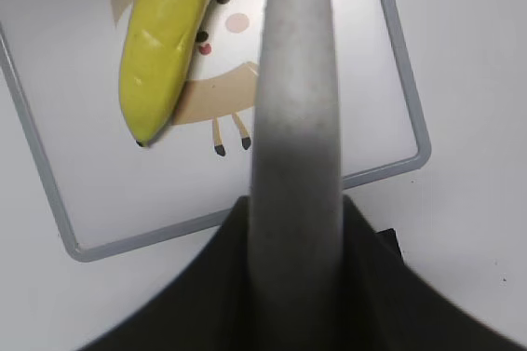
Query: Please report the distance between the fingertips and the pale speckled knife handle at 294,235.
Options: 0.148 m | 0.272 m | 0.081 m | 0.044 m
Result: 0.044 m
